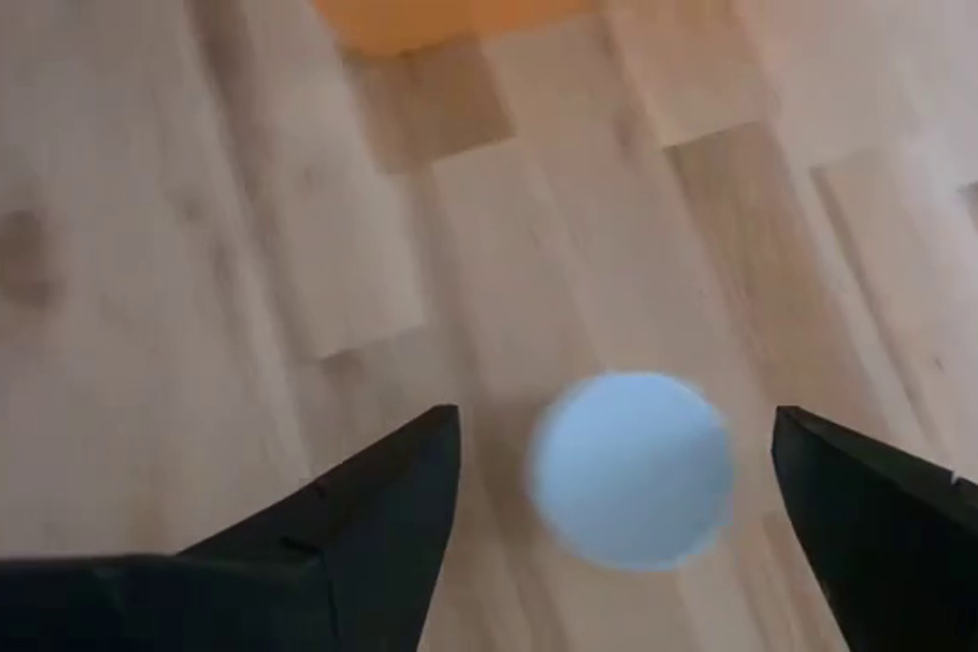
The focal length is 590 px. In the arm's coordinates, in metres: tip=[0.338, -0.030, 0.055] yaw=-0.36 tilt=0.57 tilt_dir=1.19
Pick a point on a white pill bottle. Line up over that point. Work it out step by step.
White pill bottle: pixel (632, 468)
Spot straight below the gripper: (623, 428)
Gap right in the picture ~ 0.002 m
Gap up in the picture ~ -0.008 m
Picture right, in the arm's axes = (cos(yaw), sin(yaw)) = (cos(-0.36), sin(-0.36)) = (0.936, -0.352)
Picture up, in the arm's axes = (-sin(yaw), cos(yaw)) = (0.352, 0.936)
Move = gap right * picture right + gap up * picture up = 0.002 * (0.936, -0.352) + (-0.008) * (0.352, 0.936) = (-0.001, -0.008) m
New position = tip + move = (0.338, -0.030) + (-0.001, -0.008) = (0.337, -0.038) m
Length of the move = sqrt((-0.001)**2 + (-0.008)**2) = 0.008 m
Already lined up (within 0.02 m)? 0.008 < 0.02, so yes
